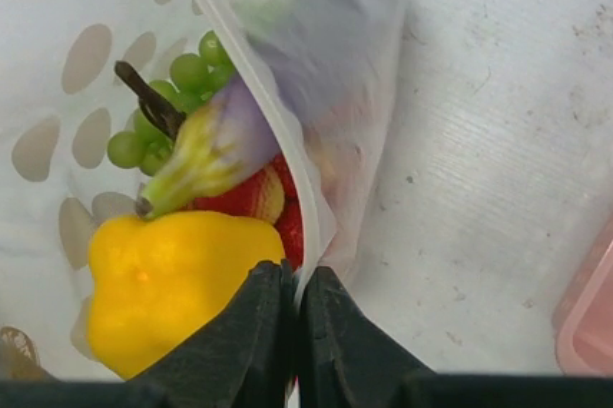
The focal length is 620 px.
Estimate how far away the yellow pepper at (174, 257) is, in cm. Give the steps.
Real size ≈ 5.6 cm
Edges: (87, 325), (228, 216)
Apparent size = sqrt((228 - 87)^2 + (325 - 216)^2) = 178 px
Depth = focal length * real size / apparent size = 620 * 5.6 / 178 = 19.5 cm
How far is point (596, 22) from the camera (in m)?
0.341
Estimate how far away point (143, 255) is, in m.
0.193
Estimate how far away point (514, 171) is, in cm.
34.6
